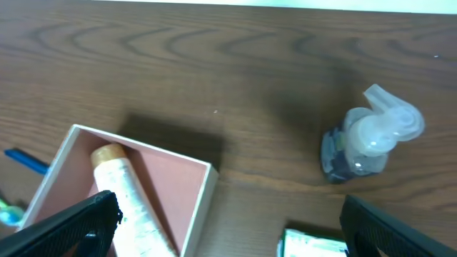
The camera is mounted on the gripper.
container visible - YES
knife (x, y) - knife not visible
